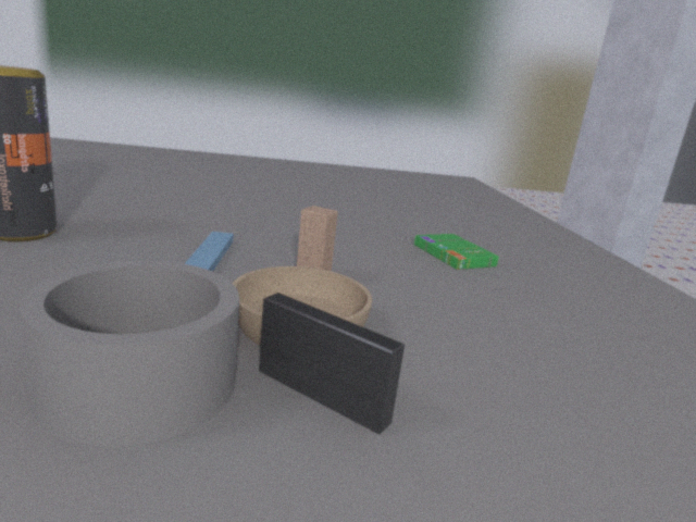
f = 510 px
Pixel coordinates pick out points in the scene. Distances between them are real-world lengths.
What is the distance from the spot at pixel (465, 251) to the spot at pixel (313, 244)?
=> 7 inches.
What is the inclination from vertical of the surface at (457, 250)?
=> 89 degrees.
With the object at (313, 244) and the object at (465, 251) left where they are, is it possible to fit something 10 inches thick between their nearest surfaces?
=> No.
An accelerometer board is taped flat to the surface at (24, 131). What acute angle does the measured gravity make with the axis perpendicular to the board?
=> 90 degrees.
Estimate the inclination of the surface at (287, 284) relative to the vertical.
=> 17 degrees.
